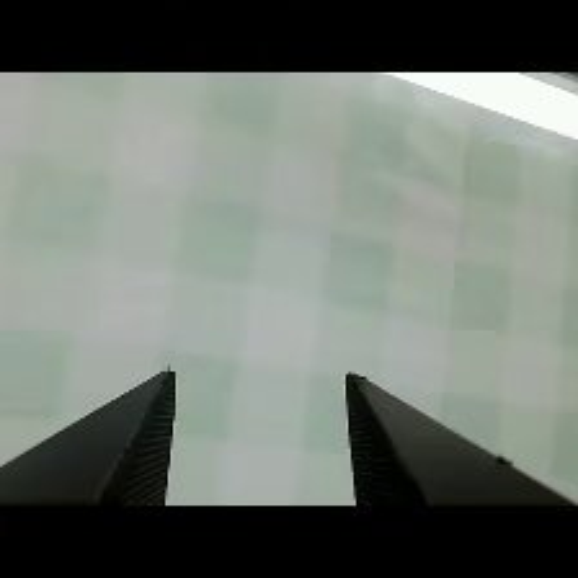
Input: How far does the camera sit from pixel (x=519, y=452)? Give it in inches. A rough figure will do.
Output: 14 inches.
Input: How far does the camera sit from pixel (x=83, y=388)? Give it in inches. A rough figure will do.
Output: 11 inches.
Input: How far does the camera sit from pixel (x=370, y=91)? Give it in inches. A rough figure will do.
Output: 13 inches.
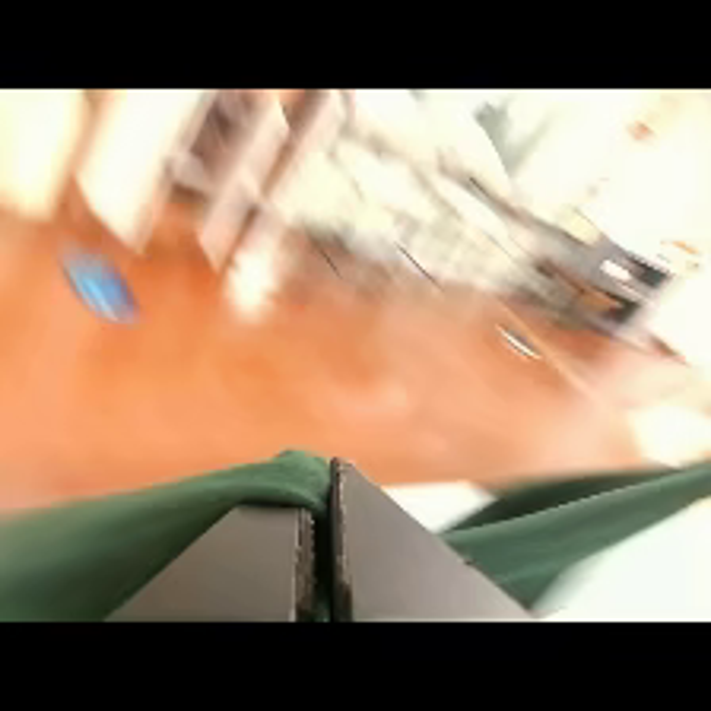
Input: How far does the camera sit from pixel (x=630, y=328)? Give it in inches. A rough figure will do.
Output: 144 inches.
Input: How far does the camera sit from pixel (x=658, y=315)? Give it in inches. A rough figure will do.
Output: 143 inches.
Input: How far does the camera sit from pixel (x=242, y=112)? Give it in inches. A rough figure will do.
Output: 97 inches.
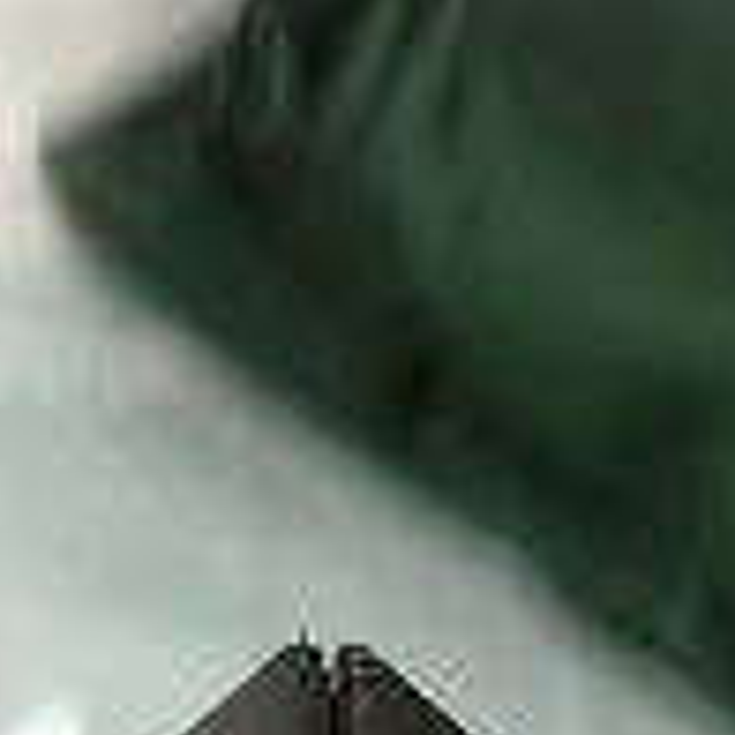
Input: How far does the camera sit from pixel (x=356, y=273)? Give it in inches. A rough figure will do.
Output: 15 inches.
Input: How far does the camera sit from pixel (x=243, y=408)? Give it in inches. A rough figure will do.
Output: 15 inches.
Input: How far does the camera sit from pixel (x=461, y=566)? Give it in inches. A rough figure will do.
Output: 16 inches.
